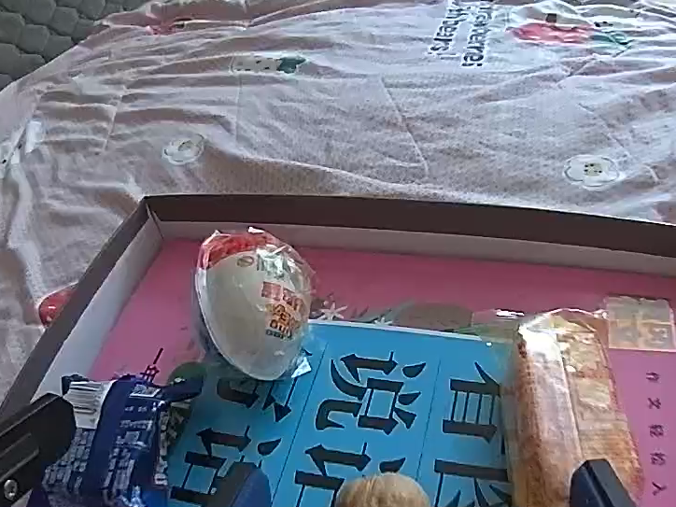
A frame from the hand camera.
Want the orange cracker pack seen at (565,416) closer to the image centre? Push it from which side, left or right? Right.
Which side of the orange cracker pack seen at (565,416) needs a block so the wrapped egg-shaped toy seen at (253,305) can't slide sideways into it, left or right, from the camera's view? Left.
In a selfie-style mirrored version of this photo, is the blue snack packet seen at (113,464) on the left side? No.
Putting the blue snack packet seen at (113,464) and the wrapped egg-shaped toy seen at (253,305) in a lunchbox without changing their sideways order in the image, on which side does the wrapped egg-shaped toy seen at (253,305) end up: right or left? Right.
